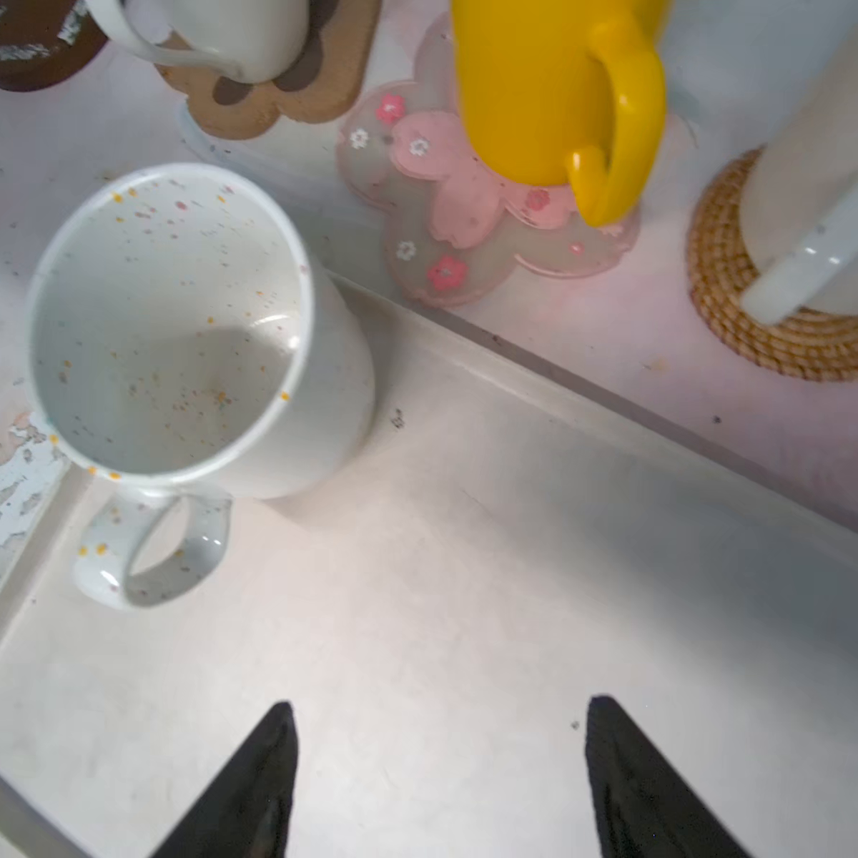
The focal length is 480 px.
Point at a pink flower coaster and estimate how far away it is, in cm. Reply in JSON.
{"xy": [470, 222], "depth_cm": 23.7}
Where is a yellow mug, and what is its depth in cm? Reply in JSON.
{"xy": [560, 69], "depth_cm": 15.9}
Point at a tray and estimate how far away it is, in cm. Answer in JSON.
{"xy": [527, 561], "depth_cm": 20.9}
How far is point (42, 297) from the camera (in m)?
0.142
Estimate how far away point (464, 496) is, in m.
0.217
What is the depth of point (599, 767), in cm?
7.9
